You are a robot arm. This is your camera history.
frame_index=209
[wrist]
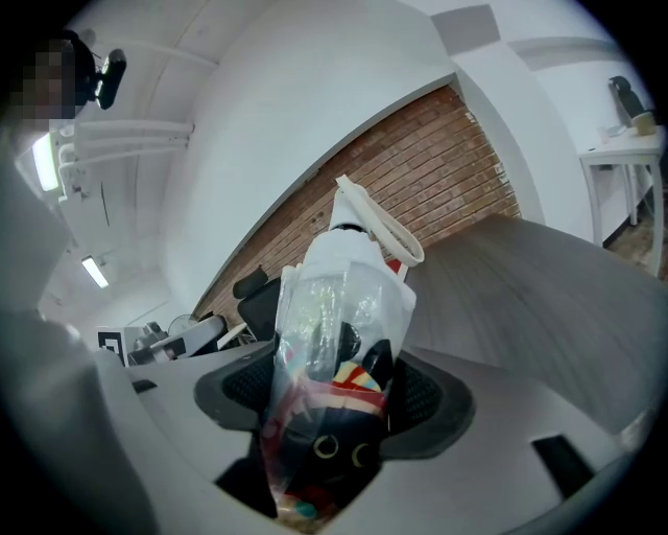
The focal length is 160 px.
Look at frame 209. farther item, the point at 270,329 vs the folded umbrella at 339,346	The point at 270,329
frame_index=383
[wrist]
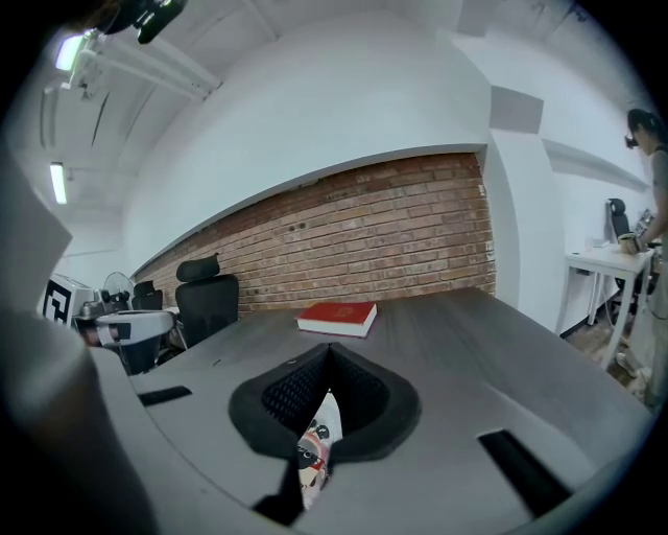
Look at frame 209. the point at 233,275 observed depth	1.692 meters
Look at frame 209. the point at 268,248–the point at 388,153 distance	1.138 meters
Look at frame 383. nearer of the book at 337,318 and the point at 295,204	The book at 337,318
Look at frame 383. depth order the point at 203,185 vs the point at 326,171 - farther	The point at 203,185
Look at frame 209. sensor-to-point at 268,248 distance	1.311 meters
